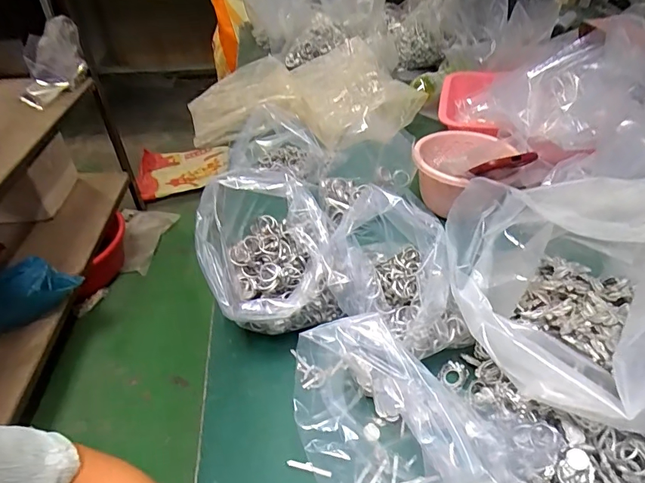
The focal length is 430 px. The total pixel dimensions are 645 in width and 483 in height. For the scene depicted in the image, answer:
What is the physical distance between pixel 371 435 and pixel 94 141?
7.019 feet

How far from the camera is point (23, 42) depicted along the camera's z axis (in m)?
1.397

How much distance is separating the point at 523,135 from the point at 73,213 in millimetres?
1418

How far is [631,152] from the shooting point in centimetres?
50.8

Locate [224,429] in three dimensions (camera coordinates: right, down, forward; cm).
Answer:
(-8.8, 17.0, 39.3)

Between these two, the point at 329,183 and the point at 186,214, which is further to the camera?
the point at 186,214

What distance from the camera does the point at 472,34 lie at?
98.6cm

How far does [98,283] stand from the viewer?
1490 mm

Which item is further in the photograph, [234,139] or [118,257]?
[118,257]

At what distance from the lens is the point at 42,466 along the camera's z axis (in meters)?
0.284

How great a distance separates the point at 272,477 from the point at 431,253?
235 mm

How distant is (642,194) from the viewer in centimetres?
29.9

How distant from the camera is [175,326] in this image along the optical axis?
1.399 meters

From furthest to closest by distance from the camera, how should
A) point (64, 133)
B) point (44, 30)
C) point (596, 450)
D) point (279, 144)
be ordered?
1. point (64, 133)
2. point (44, 30)
3. point (279, 144)
4. point (596, 450)

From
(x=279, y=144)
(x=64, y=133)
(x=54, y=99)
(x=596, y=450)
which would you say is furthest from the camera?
(x=64, y=133)

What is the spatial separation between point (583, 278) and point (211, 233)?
0.405 metres

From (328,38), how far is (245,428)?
892mm

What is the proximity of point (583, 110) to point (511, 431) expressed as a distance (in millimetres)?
493

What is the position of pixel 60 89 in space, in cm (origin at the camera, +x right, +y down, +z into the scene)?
(-68.9, -39.9, 114.0)

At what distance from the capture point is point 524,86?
670 millimetres

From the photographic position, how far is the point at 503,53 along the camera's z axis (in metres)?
0.863

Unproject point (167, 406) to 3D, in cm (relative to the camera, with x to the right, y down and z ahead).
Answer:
(-42.3, 45.0, 118.4)

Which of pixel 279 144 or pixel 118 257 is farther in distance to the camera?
pixel 118 257
